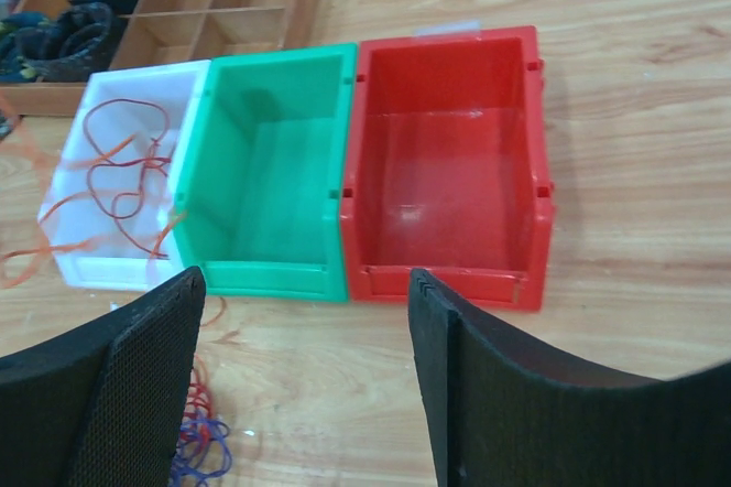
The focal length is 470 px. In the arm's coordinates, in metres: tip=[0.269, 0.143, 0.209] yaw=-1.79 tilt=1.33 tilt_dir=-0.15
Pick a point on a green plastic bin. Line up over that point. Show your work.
Green plastic bin: at (257, 194)
Going straight down, the gripper lands at: (401, 373)
Offset right in the image ≈ -0.113 m
Offset up in the image ≈ 0.151 m
Image right, in the arm's axes = (cos(yaw), sin(yaw)) = (cos(-1.79), sin(-1.79)) = (-0.217, -0.976)
Image up, in the arm's axes = (-sin(yaw), cos(yaw)) = (0.976, -0.217)
Move = offset right × image right + offset up × image up = -0.113 × (-0.217, -0.976) + 0.151 × (0.976, -0.217) = (0.172, 0.078) m
New position = tip + move = (0.269, 0.143) + (0.172, 0.078) = (0.441, 0.221) m
Distance to move = √(0.172² + 0.078²) = 0.189 m
Lined up before moving (within 0.02 m)? 0.189 ≥ 0.02, so no
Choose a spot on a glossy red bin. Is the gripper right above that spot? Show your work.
Glossy red bin: at (448, 186)
Going straight down, the gripper lands at: (401, 373)
Offset right in the image ≈ 0.046 m
Offset up in the image ≈ 0.134 m
Image right, in the arm's axes = (cos(yaw), sin(yaw)) = (cos(-1.79), sin(-1.79)) = (-0.217, -0.976)
Image up, in the arm's axes = (-sin(yaw), cos(yaw)) = (0.976, -0.217)
Move = offset right × image right + offset up × image up = 0.046 × (-0.217, -0.976) + 0.134 × (0.976, -0.217) = (0.121, -0.074) m
New position = tip + move = (0.269, 0.143) + (0.121, -0.074) = (0.390, 0.069) m
Distance to move = √(0.121² + (-0.074)²) = 0.142 m
Lined up (within 0.02 m)? 0.142 ≥ 0.02, so no
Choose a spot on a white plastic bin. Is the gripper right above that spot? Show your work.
White plastic bin: at (108, 267)
Going straight down, the gripper lands at: (401, 373)
Offset right in the image ≈ -0.219 m
Offset up in the image ≈ 0.082 m
Image right, in the arm's axes = (cos(yaw), sin(yaw)) = (cos(-1.79), sin(-1.79)) = (-0.217, -0.976)
Image up, in the arm's axes = (-sin(yaw), cos(yaw)) = (0.976, -0.217)
Move = offset right × image right + offset up × image up = -0.219 × (-0.217, -0.976) + 0.082 × (0.976, -0.217) = (0.128, 0.196) m
New position = tip + move = (0.269, 0.143) + (0.128, 0.196) = (0.397, 0.339) m
Distance to move = √(0.128² + 0.196²) = 0.234 m
Lined up (within 0.02 m)? 0.234 ≥ 0.02, so no
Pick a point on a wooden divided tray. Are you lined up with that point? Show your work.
Wooden divided tray: at (225, 7)
Going straight down, the gripper lands at: (401, 373)
Offset right in the image ≈ -0.148 m
Offset up in the image ≈ 0.355 m
Image right, in the arm's axes = (cos(yaw), sin(yaw)) = (cos(-1.79), sin(-1.79)) = (-0.217, -0.976)
Image up, in the arm's axes = (-sin(yaw), cos(yaw)) = (0.976, -0.217)
Move = offset right × image right + offset up × image up = -0.148 × (-0.217, -0.976) + 0.355 × (0.976, -0.217) = (0.379, 0.067) m
New position = tip + move = (0.269, 0.143) + (0.379, 0.067) = (0.648, 0.210) m
Distance to move = √(0.379² + 0.067²) = 0.385 m
Lined up (within 0.02 m)? 0.385 ≥ 0.02, so no
